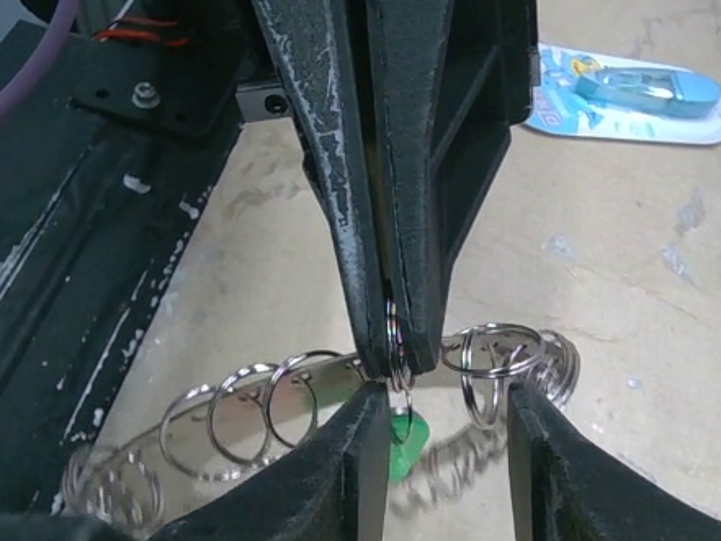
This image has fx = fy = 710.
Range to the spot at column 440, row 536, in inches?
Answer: 11.2 in
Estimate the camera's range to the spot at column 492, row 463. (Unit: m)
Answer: 0.304 m
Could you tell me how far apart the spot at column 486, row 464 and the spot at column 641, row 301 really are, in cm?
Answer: 13.1 cm
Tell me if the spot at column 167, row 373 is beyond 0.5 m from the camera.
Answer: nope
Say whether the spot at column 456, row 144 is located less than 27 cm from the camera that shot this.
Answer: yep
